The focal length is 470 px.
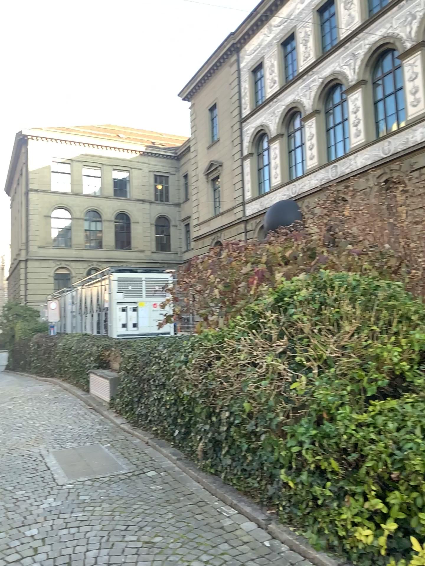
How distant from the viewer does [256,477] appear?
3975mm

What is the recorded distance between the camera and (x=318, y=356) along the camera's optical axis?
3814 mm

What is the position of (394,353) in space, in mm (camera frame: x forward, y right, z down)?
(3357, 1301, 549)

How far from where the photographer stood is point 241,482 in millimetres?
4172

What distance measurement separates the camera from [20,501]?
428cm

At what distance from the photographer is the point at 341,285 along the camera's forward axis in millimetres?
4121

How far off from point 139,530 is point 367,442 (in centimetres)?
191

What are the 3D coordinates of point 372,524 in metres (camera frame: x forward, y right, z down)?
(2.88, 0.98, 1.51)

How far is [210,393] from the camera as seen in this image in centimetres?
497

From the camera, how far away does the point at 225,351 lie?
15.5 feet

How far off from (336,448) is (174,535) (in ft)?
4.65

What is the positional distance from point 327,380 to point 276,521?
1.16 metres

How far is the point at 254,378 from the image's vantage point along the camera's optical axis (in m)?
4.22

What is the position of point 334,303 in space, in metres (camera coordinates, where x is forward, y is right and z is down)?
(4.00, 1.04, 0.22)

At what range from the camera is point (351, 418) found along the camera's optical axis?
3.21 m
